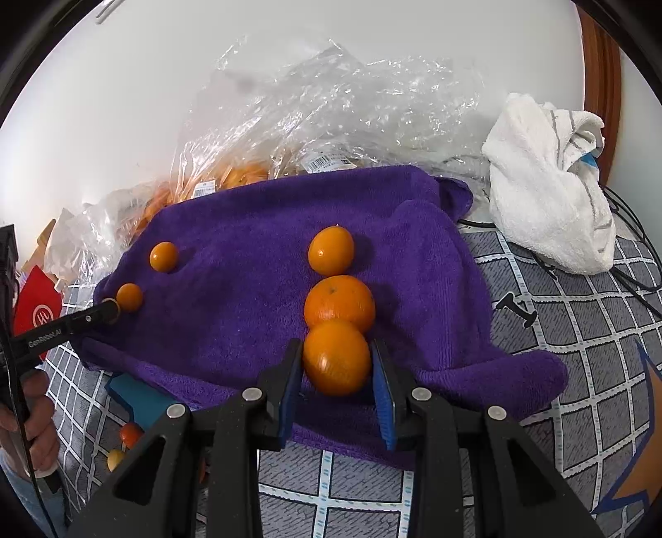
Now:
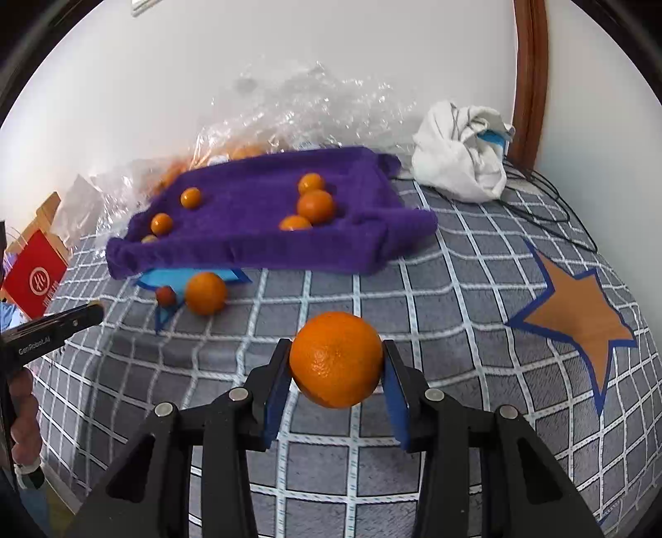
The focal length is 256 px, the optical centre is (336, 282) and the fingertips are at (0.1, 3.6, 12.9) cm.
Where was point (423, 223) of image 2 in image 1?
[550, 388]
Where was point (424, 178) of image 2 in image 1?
[519, 235]
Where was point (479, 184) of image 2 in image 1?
[594, 248]
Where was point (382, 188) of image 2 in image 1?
[461, 273]
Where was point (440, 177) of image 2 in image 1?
[548, 239]
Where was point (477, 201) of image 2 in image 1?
[587, 273]
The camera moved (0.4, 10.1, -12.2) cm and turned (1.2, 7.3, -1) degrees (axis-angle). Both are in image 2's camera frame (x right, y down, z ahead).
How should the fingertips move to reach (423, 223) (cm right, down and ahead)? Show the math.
Same point in image 1: (550, 388)
Lens distortion: too large to triangulate
Depth by eye: about 20.2 cm
Right of the camera: about 7.3 cm
Down from the camera: about -4.9 cm
Offset = (right, down, depth) - fingertips = (7.3, -4.9, 20.2) - (0.1, 3.6, 12.9) = (7.2, -8.5, 7.3) cm
Would closing now pinch that exact spot? no
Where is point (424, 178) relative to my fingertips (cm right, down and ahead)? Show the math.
Same point in image 1: (519, 235)
Lens distortion: too large to triangulate
Depth by eye: about 28.7 cm
Right of the camera: about 11.0 cm
Down from the camera: about -12.9 cm
Offset = (right, down, depth) - fingertips = (11.0, -12.9, 28.7) - (0.1, 3.6, 12.9) = (10.9, -16.5, 15.8) cm
Would closing now pinch that exact spot? no
